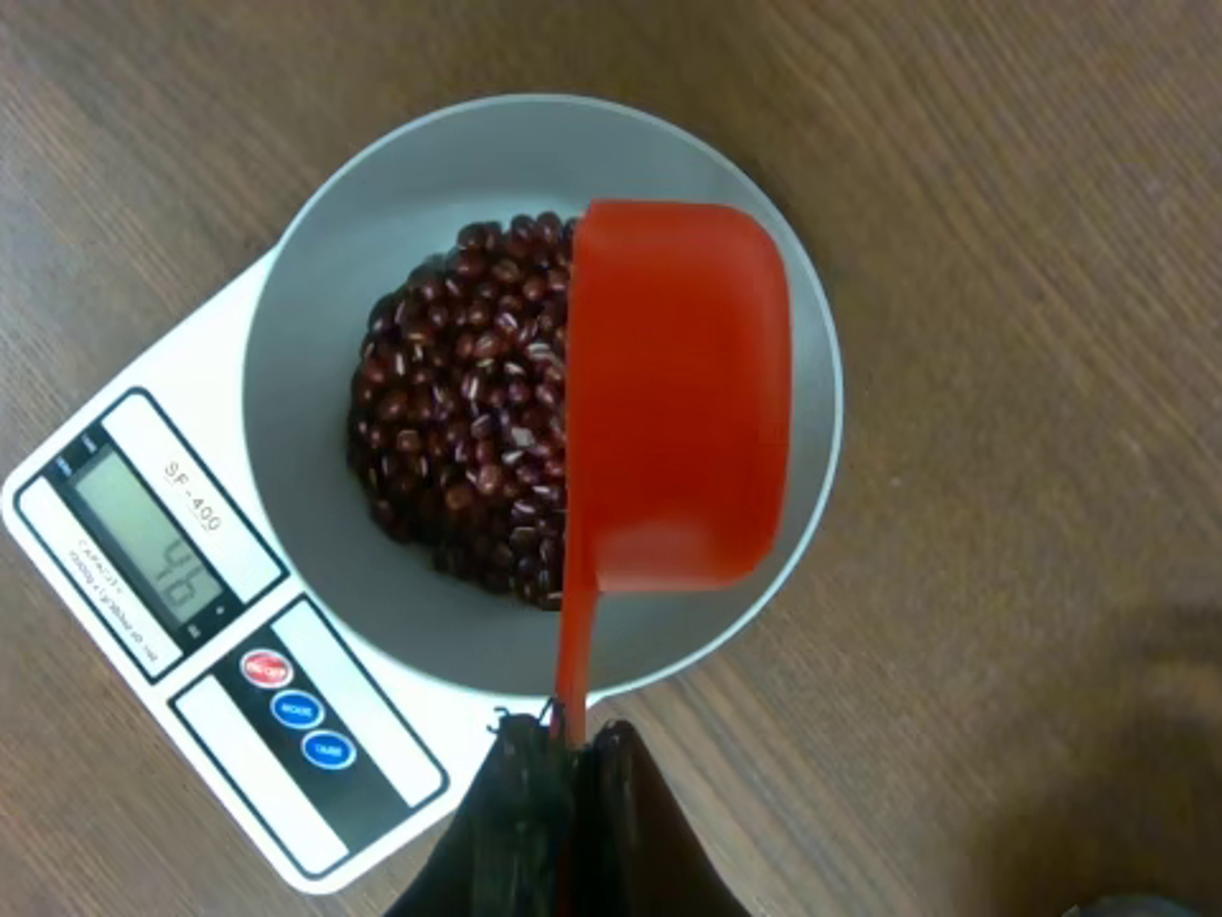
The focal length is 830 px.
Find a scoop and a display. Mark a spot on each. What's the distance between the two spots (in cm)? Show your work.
Scoop: pixel (678, 294), depth ≈ 9.4 cm
Display: pixel (108, 485), depth ≈ 23.2 cm
Offset across the image ≈ 14.8 cm
Depth offset = 23.2 − 9.4 = 13.8 cm
Straight-line distance = √(offset across the image² + depth offset²) = √(14.8² + 13.8²) = 20.2 cm
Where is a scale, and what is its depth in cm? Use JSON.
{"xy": [332, 742], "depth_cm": 23.2}
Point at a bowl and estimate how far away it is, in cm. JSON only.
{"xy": [507, 154], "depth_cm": 17.7}
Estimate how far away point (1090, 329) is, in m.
0.247
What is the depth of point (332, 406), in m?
0.190
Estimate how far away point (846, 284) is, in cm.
24.8
